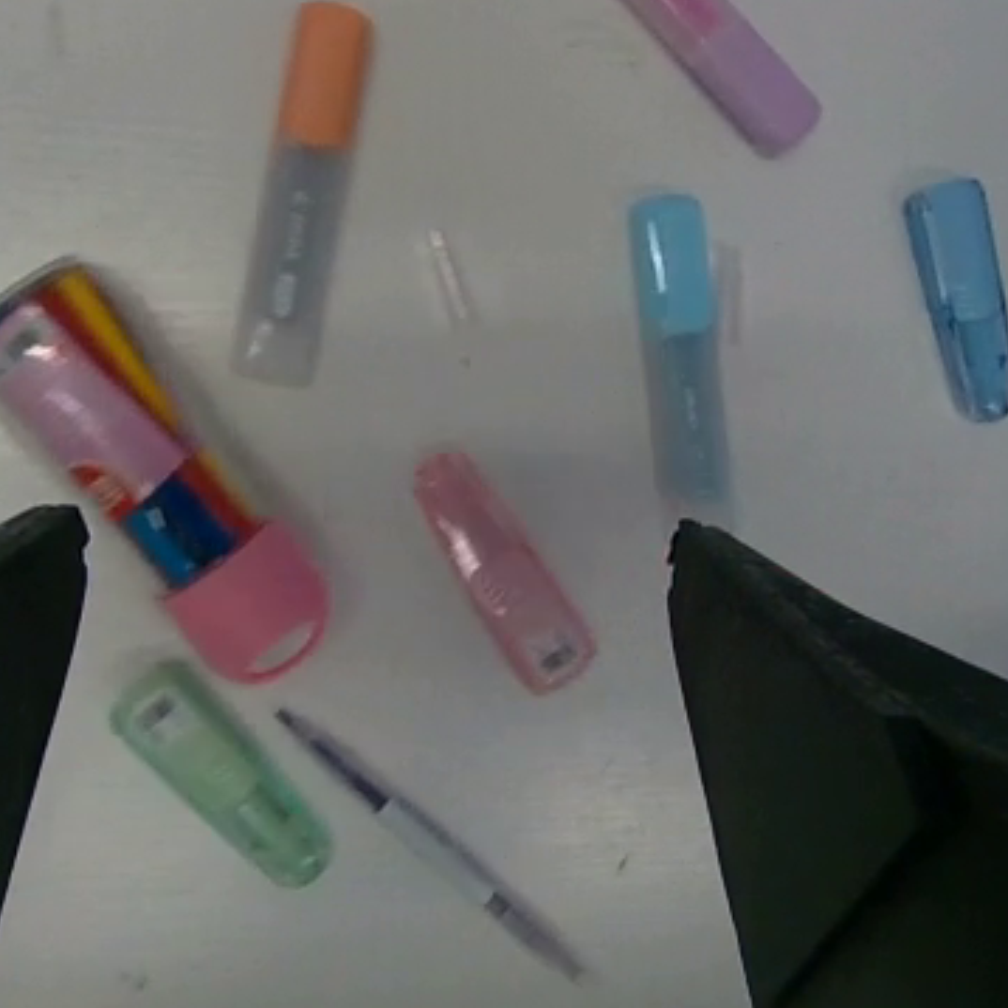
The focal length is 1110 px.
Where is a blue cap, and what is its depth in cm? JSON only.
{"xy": [950, 212], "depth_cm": 37.3}
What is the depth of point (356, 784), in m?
0.35
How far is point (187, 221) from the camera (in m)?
0.34
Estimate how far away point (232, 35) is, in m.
0.34
